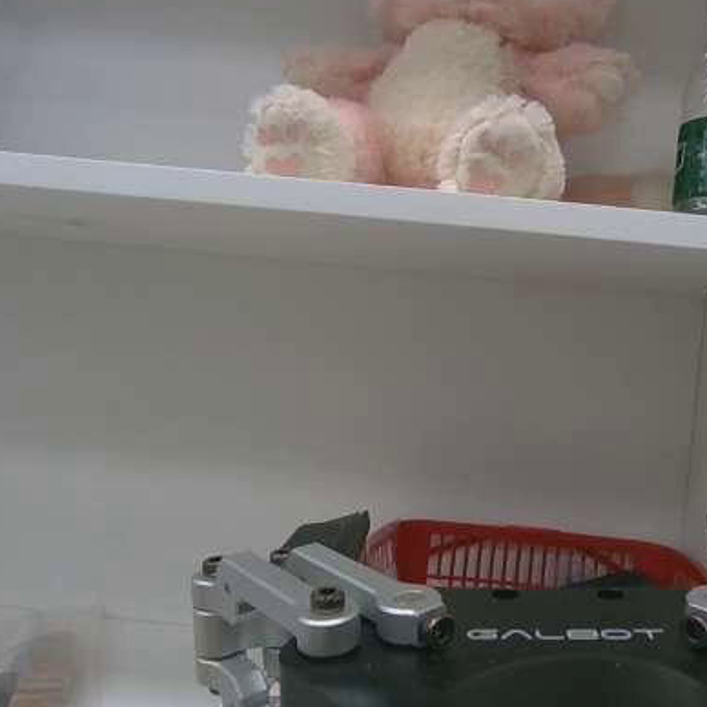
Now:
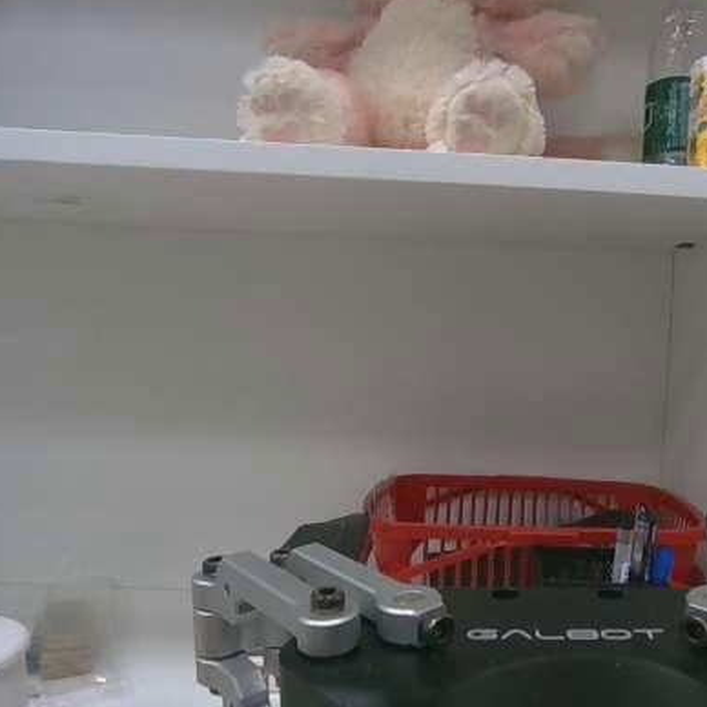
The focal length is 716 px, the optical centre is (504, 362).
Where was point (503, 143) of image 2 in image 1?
[517, 183]
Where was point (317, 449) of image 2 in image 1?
[321, 487]
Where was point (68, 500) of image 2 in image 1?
[66, 524]
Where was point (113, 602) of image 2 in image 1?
[102, 635]
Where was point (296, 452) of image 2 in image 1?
[298, 489]
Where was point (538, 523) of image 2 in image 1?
[547, 581]
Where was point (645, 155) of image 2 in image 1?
[676, 199]
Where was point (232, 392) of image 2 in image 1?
[237, 423]
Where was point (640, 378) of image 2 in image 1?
[663, 430]
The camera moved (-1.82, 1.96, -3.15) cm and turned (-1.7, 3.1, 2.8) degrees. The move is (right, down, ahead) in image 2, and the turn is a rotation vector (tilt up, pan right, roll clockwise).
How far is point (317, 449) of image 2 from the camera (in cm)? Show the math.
Same point in image 1: (321, 487)
Lens distortion: small
With the camera's turn undone = (321, 487) rotated by (1.7, -3.1, -2.8) degrees = (286, 477)
Shift in x = 286 - 317 = -31 px
Pixels from centre = 286 - 504 = -218 px
Depth = (focal length · move right - pixels from centre · move ahead) / shift = (716 · (-1.82) - (-218) · (-3.15)) / (-31) = (-1303.12 - 686.7) / (-31) = -1989.82 / (-31) = 64.2 cm
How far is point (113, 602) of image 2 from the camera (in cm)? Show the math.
Same point in image 1: (102, 635)
Lens distortion: small
With the camera's turn undone = (102, 635) rotated by (1.7, -3.1, -2.8) degrees = (68, 640)
Shift in x = 68 - 113 = -45 px
Pixels from centre = 68 - 504 = -436 px
Depth = (focal length · move right - pixels from centre · move ahead) / shift = (716 · (-1.82) - (-436) · (-3.15)) / (-45) = (-1303.12 - 1373.4) / (-45) = -2676.52 / (-45) = 59.5 cm
